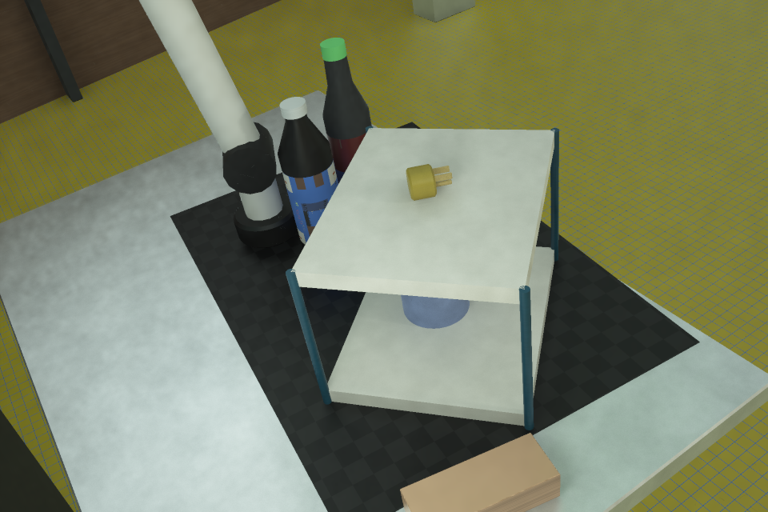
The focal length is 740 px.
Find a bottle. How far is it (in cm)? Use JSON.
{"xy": [306, 166], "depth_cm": 86.6}
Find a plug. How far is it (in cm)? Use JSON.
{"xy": [426, 180], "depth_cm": 69.2}
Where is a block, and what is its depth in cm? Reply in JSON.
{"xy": [489, 482], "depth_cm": 62.6}
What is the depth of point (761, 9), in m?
2.908
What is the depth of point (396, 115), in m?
2.658
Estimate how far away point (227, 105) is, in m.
0.870
